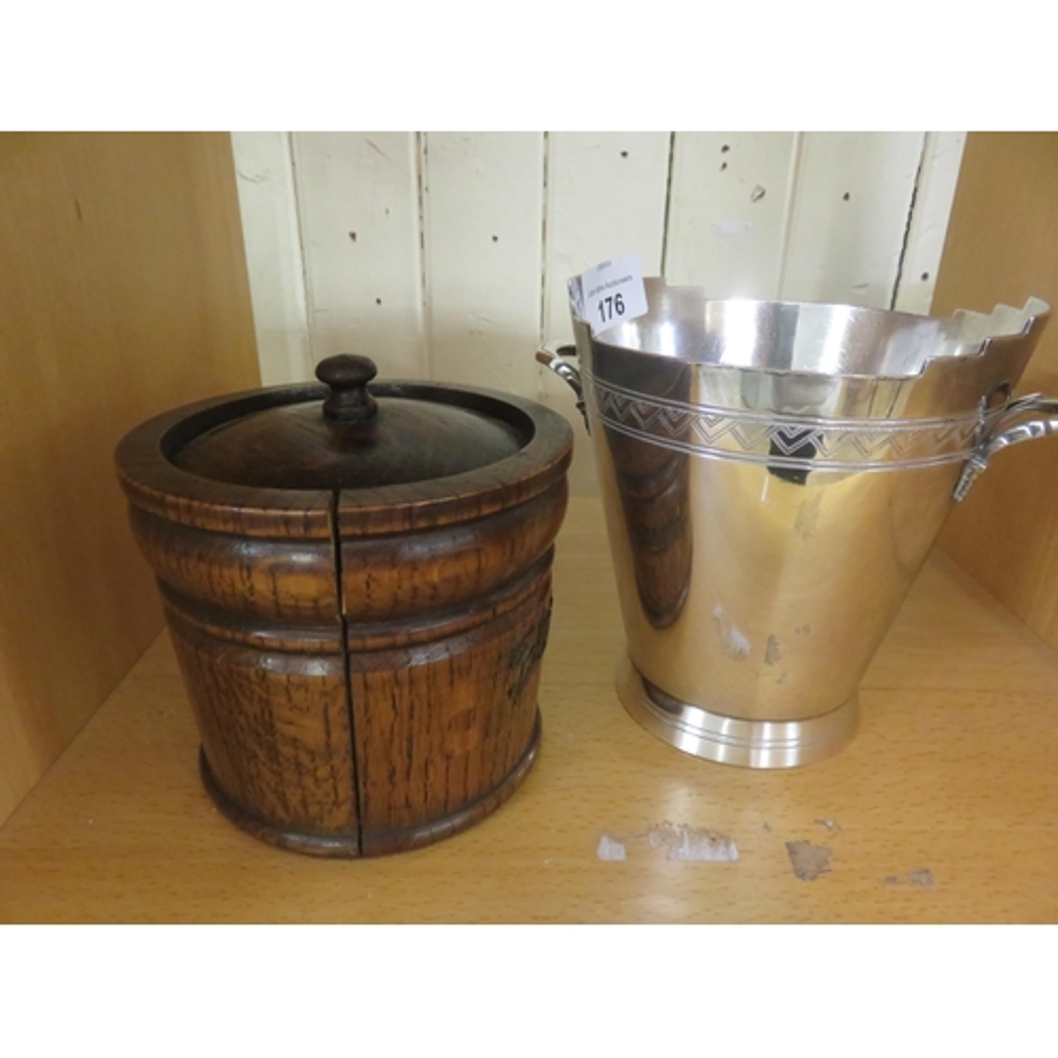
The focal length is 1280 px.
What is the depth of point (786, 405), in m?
0.482
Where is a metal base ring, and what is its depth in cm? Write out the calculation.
Location: (733, 728)
Edges: (625, 707), (847, 743)
Apparent size = sqrt((847 - 625)**2 + (743 - 707)**2) = 225 px
Actual size ~ 9.9 cm
Distance = focal length * actual size / apparent size = 1280 * 9.9 / 225 = 56.3 cm
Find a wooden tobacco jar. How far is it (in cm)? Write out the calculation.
Location: (354, 597)
Edges: (324, 360), (388, 851)
Apparent size = sqrt((388 - 324)**2 + (851 - 360)**2) = 495 px
Actual size ~ 18.2 cm
Distance = focal length * actual size / apparent size = 1280 * 18.2 / 495 = 47.1 cm
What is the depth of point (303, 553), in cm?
43.7
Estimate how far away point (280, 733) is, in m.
0.471
